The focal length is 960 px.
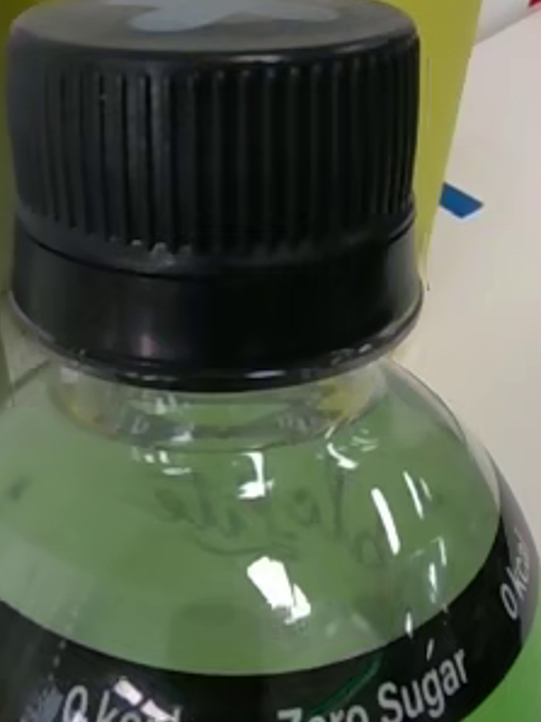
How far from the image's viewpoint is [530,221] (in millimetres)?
528

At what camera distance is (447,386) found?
0.446 metres

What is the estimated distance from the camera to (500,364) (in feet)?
1.490

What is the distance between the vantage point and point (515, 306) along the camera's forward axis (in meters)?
0.482

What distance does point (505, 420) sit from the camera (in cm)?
43.0

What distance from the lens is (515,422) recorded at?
42.9 cm
